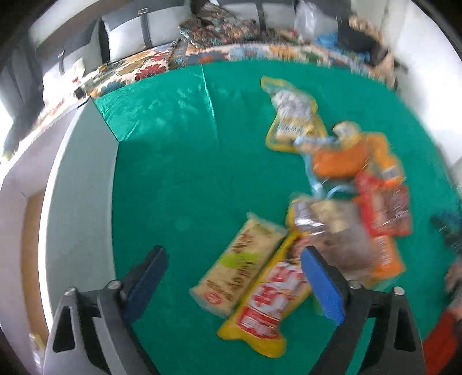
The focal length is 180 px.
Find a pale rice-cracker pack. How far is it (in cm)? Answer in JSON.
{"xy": [238, 266], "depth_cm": 14.9}
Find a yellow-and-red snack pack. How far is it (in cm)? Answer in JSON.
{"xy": [266, 300], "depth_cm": 13.1}
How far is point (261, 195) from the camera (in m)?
0.195
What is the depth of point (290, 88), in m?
0.249
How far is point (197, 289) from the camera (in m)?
0.144
